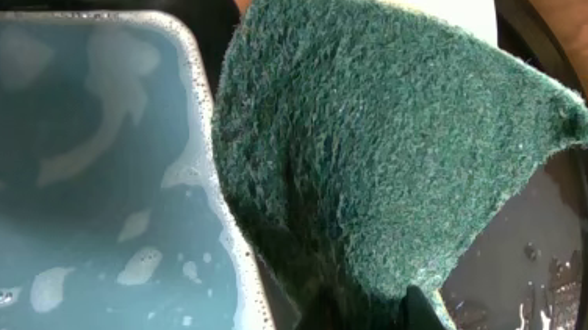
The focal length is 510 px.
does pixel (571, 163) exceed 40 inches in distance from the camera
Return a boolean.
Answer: False
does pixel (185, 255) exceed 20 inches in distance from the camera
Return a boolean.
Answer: False
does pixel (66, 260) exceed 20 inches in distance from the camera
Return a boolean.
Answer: False
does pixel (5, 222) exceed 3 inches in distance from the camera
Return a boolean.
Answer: True
